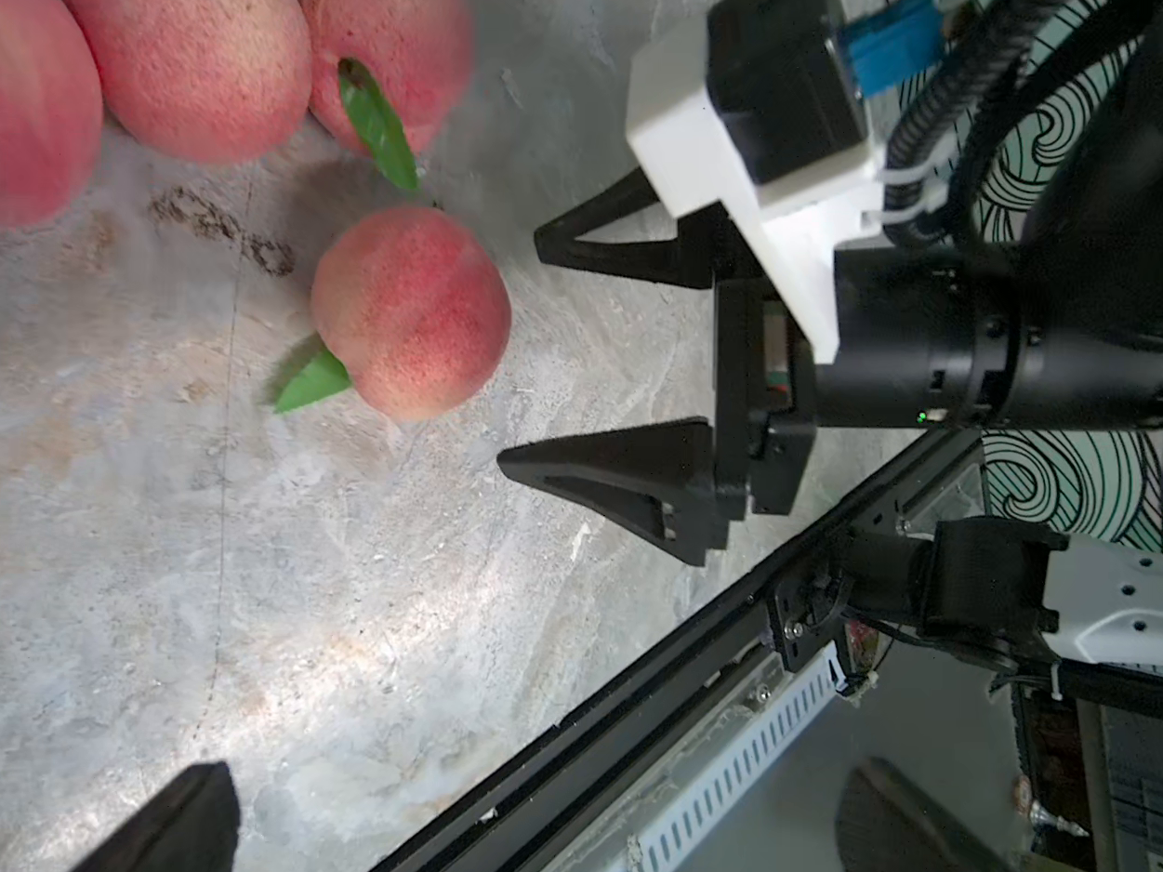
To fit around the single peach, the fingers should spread 2.8 in.
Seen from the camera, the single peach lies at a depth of 9.2 in.
